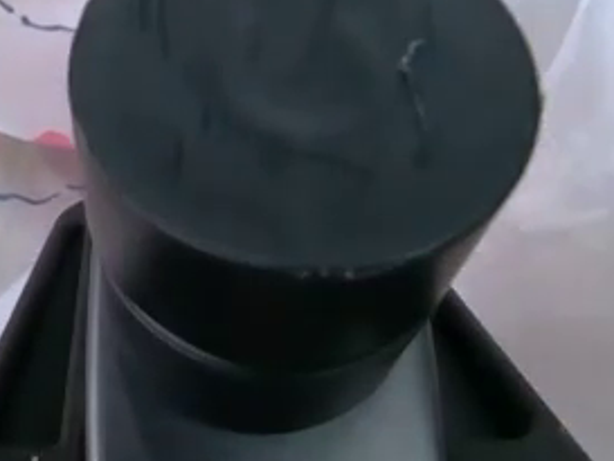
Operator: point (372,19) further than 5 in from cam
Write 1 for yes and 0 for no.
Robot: 0
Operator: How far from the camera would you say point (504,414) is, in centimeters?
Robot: 9.1 cm
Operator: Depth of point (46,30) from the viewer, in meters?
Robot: 0.180 m
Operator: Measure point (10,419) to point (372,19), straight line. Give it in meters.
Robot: 0.059 m
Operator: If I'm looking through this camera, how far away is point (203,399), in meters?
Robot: 0.064 m
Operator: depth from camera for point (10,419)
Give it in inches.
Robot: 3.1 in
